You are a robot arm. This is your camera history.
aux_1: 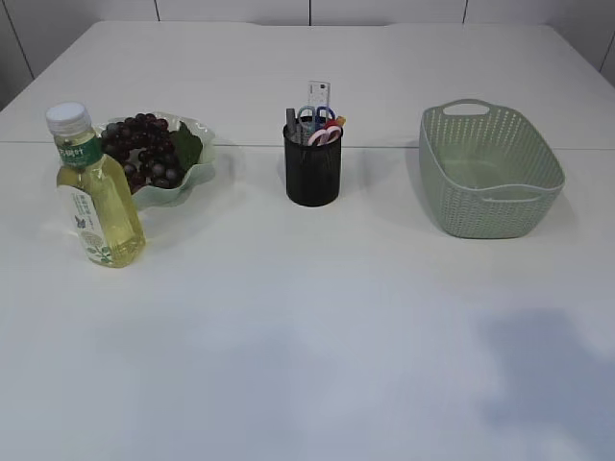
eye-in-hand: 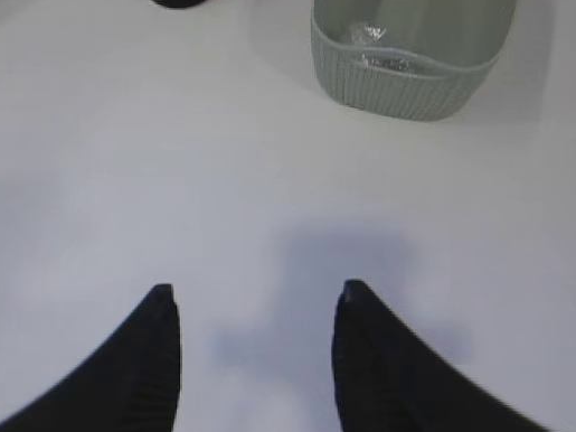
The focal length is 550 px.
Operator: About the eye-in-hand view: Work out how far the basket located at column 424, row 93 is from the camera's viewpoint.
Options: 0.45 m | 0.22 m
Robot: 0.45 m
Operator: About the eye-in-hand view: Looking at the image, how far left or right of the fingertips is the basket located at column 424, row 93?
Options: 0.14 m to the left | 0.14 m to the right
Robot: 0.14 m to the right
